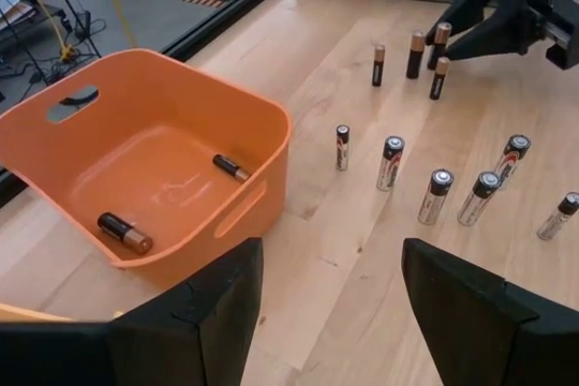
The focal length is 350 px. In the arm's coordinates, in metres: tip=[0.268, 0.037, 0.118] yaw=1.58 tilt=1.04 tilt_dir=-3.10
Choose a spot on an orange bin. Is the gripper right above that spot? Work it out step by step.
Orange bin: pixel (143, 173)
Going straight down, the gripper lands at: (334, 364)
Gap right in the image ≈ -0.165 m
Gap up in the image ≈ 0.163 m
Image right, in the arm's axes = (cos(yaw), sin(yaw)) = (cos(1.58), sin(1.58)) = (-0.009, 1.000)
Image up, in the arm's axes = (-sin(yaw), cos(yaw)) = (-1.000, -0.009)
Move = gap right × image right + gap up × image up = -0.165 × (-0.009, 1.000) + 0.163 × (-1.000, -0.009) = (-0.162, -0.166) m
Target = tip + move = (0.268, 0.037) + (-0.162, -0.166) = (0.106, -0.129) m
Distance to move = √((-0.162)² + (-0.166)²) = 0.232 m
Lined up (within 0.02 m)? 0.232 ≥ 0.02, so no
